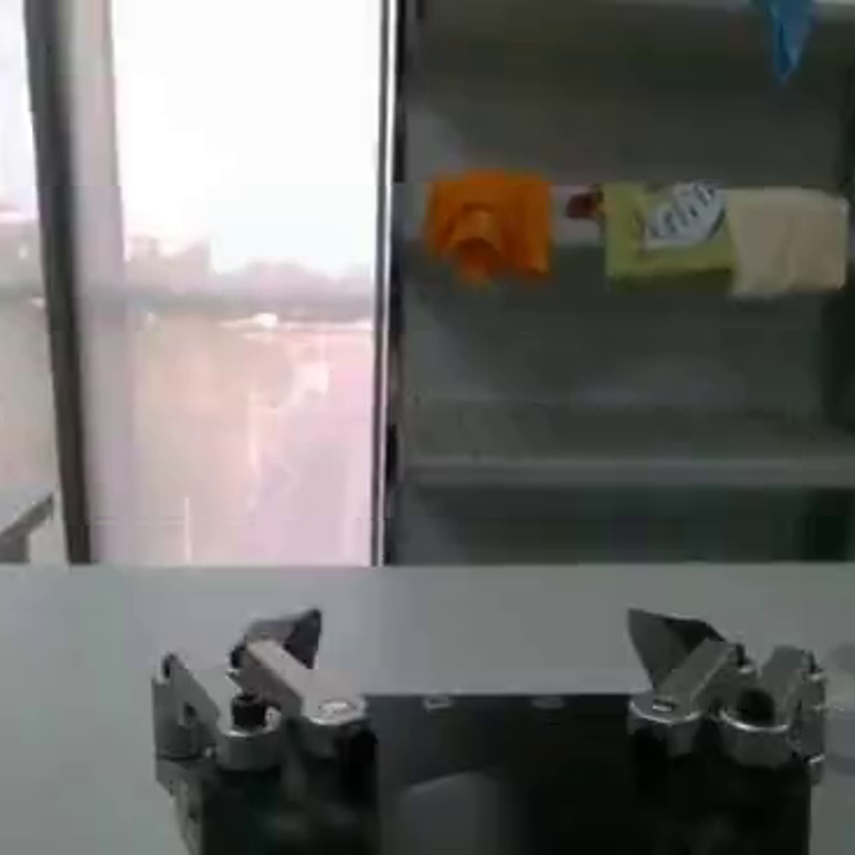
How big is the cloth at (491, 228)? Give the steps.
Actual size ~ 18.4 cm
Edges: (424, 228), (551, 228)
Apparent size = 551 - 424 = 127 px
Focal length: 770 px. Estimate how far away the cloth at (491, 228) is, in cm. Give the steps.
Distance from the camera = focal length * actual size / apparent size = 770 * 18.4 / 127 = 111.6 cm
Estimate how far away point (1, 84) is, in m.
1.559
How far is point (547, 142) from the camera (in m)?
1.465
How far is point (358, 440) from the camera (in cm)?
173.5
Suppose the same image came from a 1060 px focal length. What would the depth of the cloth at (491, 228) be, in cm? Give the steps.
Distance from the camera = focal length * actual size / apparent size = 1060 * 18.4 / 127 = 153.6 cm
